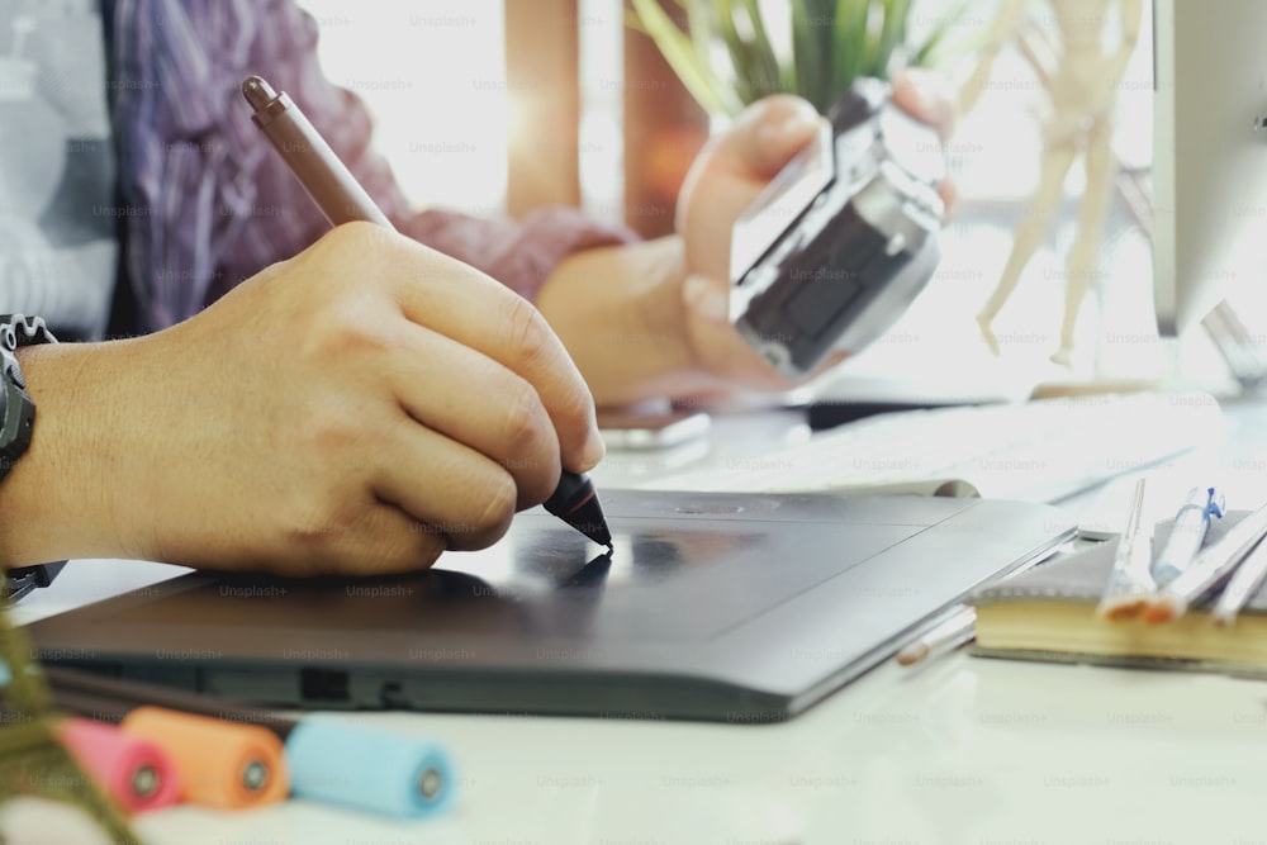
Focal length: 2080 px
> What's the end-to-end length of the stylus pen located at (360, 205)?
about 16.2 cm
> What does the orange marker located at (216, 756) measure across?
about 1.7 cm
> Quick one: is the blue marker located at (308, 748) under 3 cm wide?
yes
